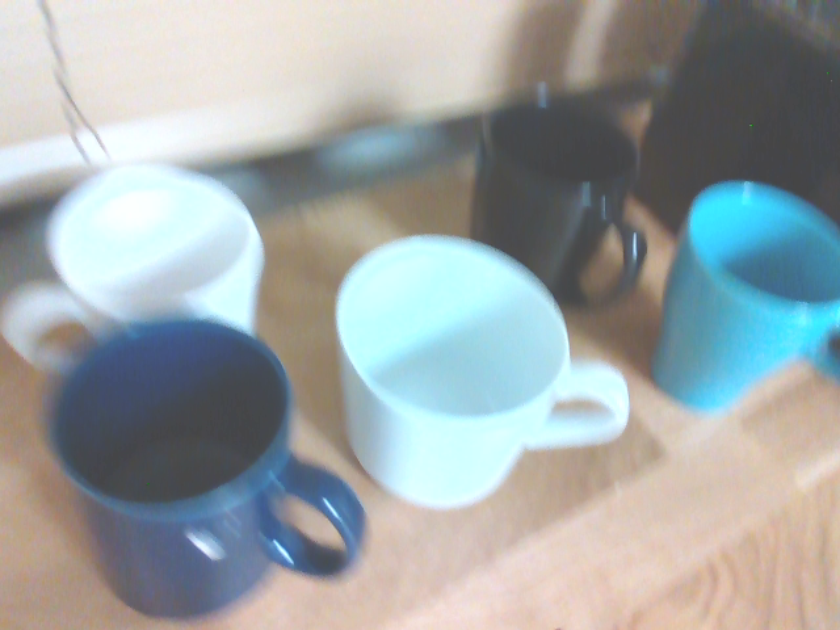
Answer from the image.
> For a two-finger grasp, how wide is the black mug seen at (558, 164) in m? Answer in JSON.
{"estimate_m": 0.078}
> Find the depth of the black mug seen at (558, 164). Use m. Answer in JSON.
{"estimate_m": 0.459}
